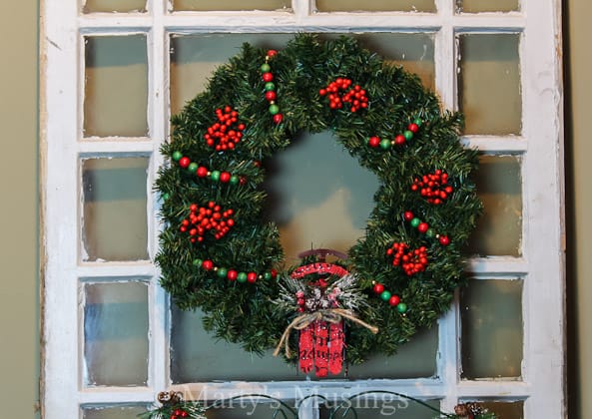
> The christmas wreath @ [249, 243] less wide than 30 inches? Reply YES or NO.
YES.
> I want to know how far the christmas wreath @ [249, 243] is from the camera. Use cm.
187.3 centimeters.
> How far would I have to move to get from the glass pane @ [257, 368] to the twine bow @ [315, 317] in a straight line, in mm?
213 millimeters.
